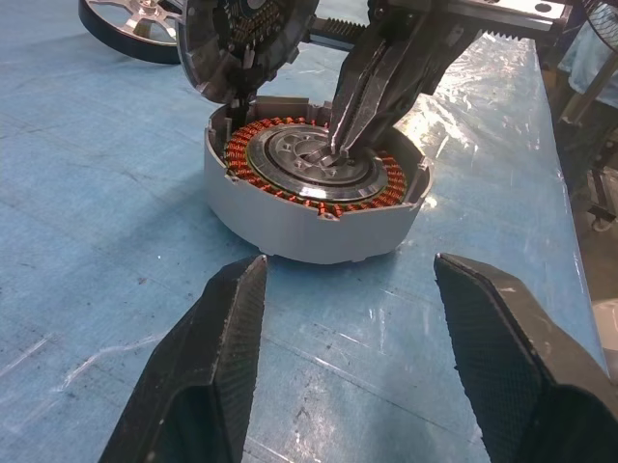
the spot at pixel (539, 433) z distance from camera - 63 mm
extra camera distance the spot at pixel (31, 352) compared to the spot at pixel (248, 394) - 22 mm
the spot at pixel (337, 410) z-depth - 111 mm
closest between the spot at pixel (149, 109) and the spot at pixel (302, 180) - the spot at pixel (302, 180)
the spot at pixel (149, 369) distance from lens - 65 mm
